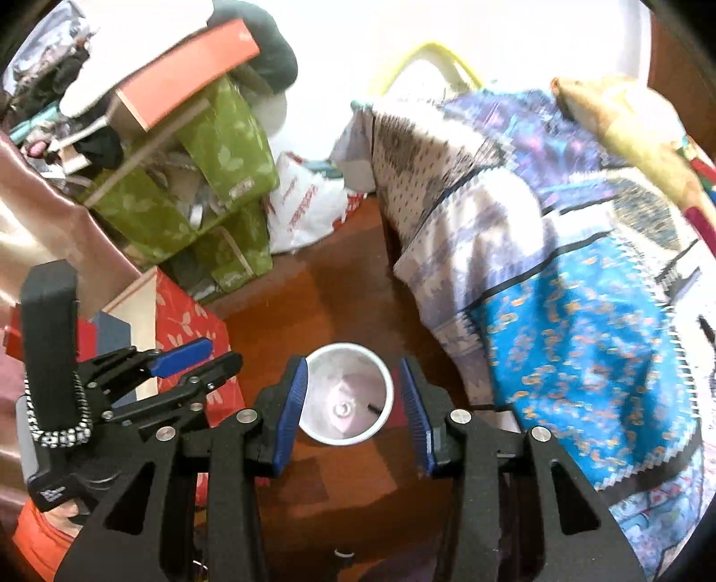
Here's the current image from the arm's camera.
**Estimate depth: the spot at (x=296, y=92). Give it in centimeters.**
Depth: 75.2 cm.

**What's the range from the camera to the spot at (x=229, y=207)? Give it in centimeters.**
The camera is 55.8 cm from the spot at (x=229, y=207).

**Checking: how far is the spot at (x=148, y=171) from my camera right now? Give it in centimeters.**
40.2 cm.

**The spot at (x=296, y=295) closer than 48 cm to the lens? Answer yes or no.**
no

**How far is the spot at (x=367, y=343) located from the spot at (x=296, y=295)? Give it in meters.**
It comes to 0.270 m.

